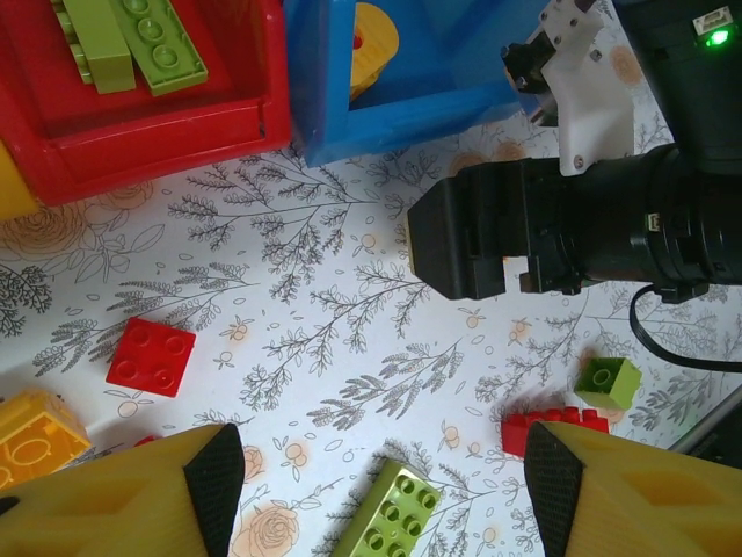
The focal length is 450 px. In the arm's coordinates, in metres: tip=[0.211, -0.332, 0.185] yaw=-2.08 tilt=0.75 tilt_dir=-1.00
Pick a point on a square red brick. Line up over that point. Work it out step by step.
Square red brick: at (151, 356)
Where the gripper would land: (257, 399)
Offset right in the image ≈ -0.052 m
Offset up in the image ≈ 0.022 m
Image right, in the arm's axes = (cos(yaw), sin(yaw)) = (cos(-2.08), sin(-2.08)) = (-0.487, -0.873)
Image up, in the arm's axes = (-sin(yaw), cos(yaw)) = (0.873, -0.487)
Move = offset right * image right + offset up * image up = -0.052 * (-0.487, -0.873) + 0.022 * (0.873, -0.487) = (0.045, 0.035) m
Target = tip + move = (0.211, -0.332) + (0.045, 0.035) = (0.256, -0.297) m
Distance to move = sqrt(0.045^2 + 0.035^2) = 0.057 m
Lined up before the move (within 0.02 m)? 0.057 >= 0.02, so no
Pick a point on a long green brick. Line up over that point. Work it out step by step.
Long green brick: at (394, 511)
Where the gripper would land: (257, 399)
Offset right in the image ≈ 0.073 m
Offset up in the image ≈ -0.061 m
Image right, in the arm's axes = (cos(yaw), sin(yaw)) = (cos(-2.08), sin(-2.08)) = (-0.487, -0.873)
Image up, in the arm's axes = (-sin(yaw), cos(yaw)) = (0.873, -0.487)
Move = offset right * image right + offset up * image up = 0.073 * (-0.487, -0.873) + (-0.061) * (0.873, -0.487) = (-0.089, -0.034) m
Target = tip + move = (0.211, -0.332) + (-0.089, -0.034) = (0.122, -0.366) m
Distance to move = sqrt((-0.089)^2 + (-0.034)^2) = 0.095 m
Lined up before the move (within 0.02 m)? 0.095 >= 0.02, so no
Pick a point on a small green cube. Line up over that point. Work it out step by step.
Small green cube: at (608, 380)
Where the gripper would land: (257, 399)
Offset right in the image ≈ 0.233 m
Offset up in the image ≈ 0.005 m
Image right, in the arm's axes = (cos(yaw), sin(yaw)) = (cos(-2.08), sin(-2.08)) = (-0.487, -0.873)
Image up, in the arm's axes = (-sin(yaw), cos(yaw)) = (0.873, -0.487)
Move = offset right * image right + offset up * image up = 0.233 * (-0.487, -0.873) + 0.005 * (0.873, -0.487) = (-0.109, -0.206) m
Target = tip + move = (0.211, -0.332) + (-0.109, -0.206) = (0.102, -0.538) m
Distance to move = sqrt((-0.109)^2 + (-0.206)^2) = 0.233 m
Lined up before the move (within 0.02 m)? 0.233 >= 0.02, so no
